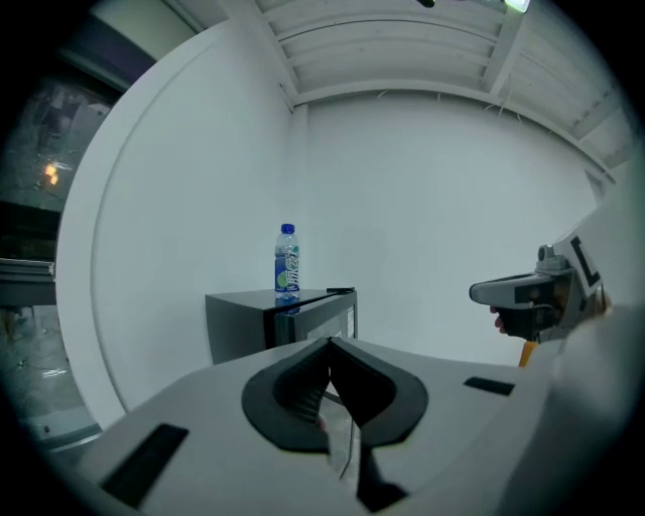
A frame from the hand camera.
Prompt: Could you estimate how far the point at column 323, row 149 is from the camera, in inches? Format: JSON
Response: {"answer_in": 42.4}

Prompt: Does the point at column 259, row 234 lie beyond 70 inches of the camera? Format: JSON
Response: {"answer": false}

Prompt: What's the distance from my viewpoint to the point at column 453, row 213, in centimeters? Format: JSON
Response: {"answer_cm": 80.1}

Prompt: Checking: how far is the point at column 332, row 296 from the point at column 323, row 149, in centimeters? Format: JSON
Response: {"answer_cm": 118.0}

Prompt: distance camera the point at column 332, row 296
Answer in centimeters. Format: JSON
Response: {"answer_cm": 44.7}

